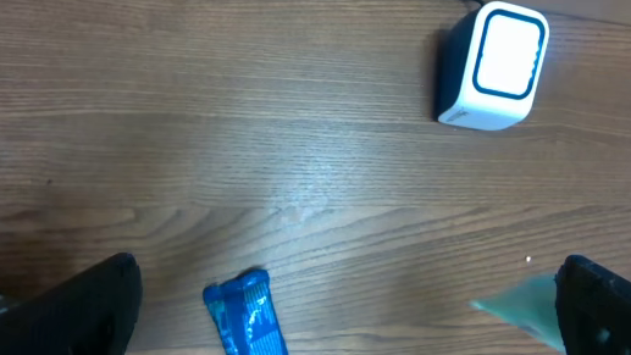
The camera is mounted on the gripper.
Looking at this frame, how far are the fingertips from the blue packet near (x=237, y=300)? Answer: The blue packet near (x=237, y=300) is 29.7 cm away.
